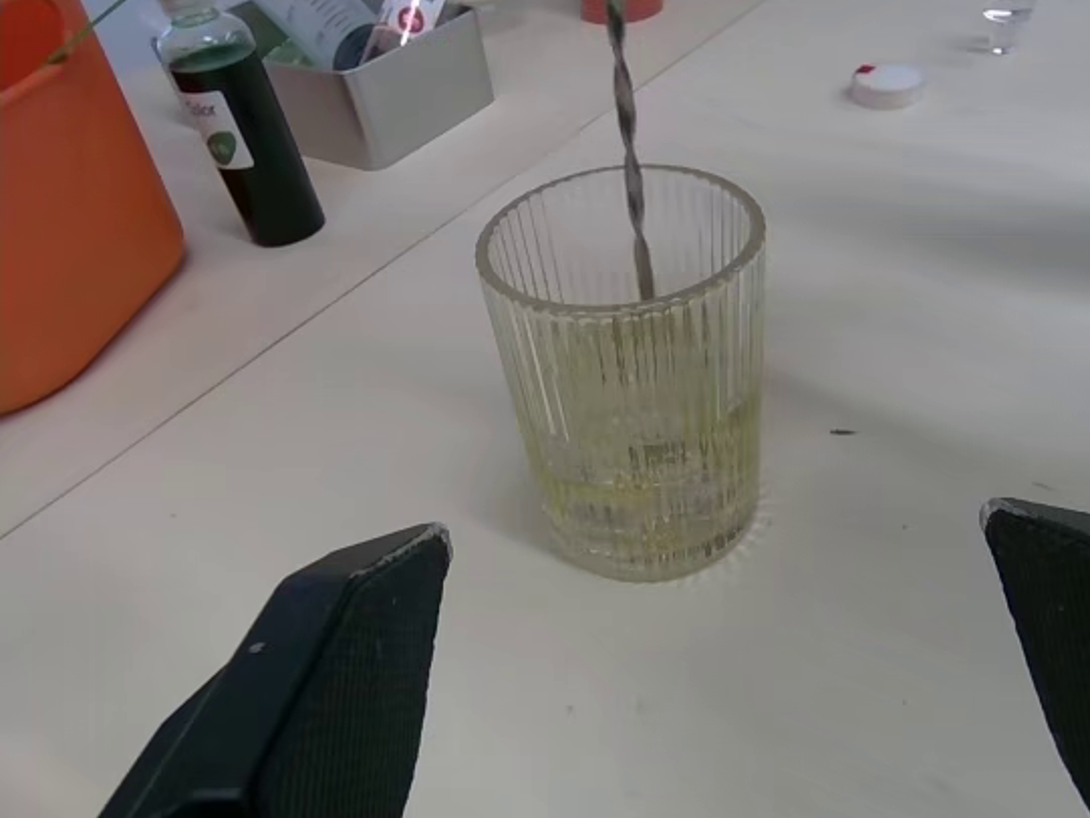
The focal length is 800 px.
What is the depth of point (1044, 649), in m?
0.09
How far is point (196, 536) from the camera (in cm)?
26.5
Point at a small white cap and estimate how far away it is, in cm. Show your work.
Location: (885, 85)
Opposite edges: (849, 87), (921, 87)
Apparent size = 921 - 849 = 72 px
Actual size ≈ 3.9 cm
Distance = focal length × actual size / apparent size = 800 × 3.9 / 72 = 43.3 cm
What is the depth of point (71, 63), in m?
0.31
